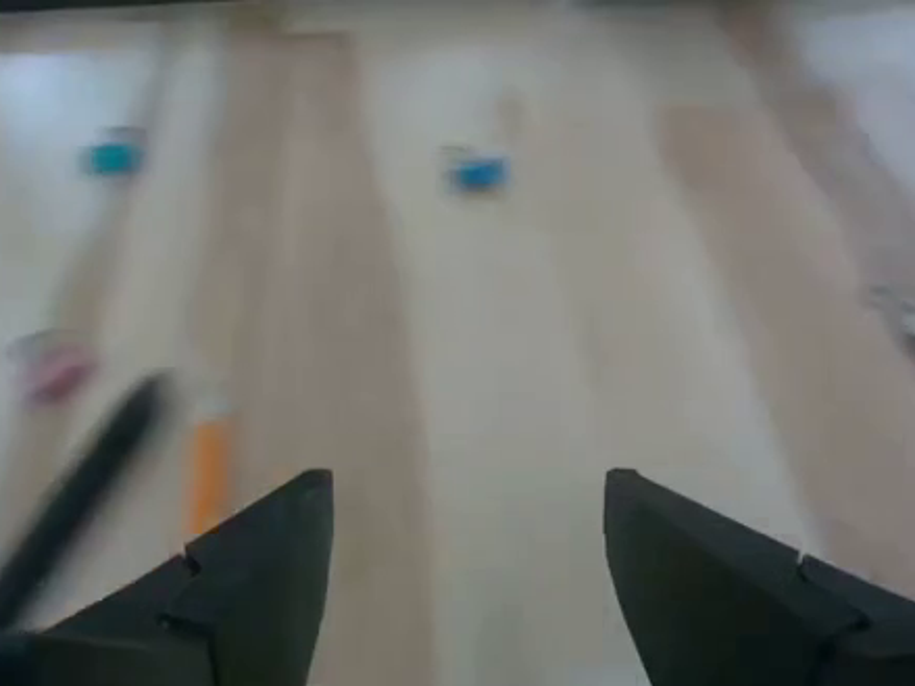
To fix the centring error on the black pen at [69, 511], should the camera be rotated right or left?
left
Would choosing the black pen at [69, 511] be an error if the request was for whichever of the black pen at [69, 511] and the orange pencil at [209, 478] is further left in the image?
no
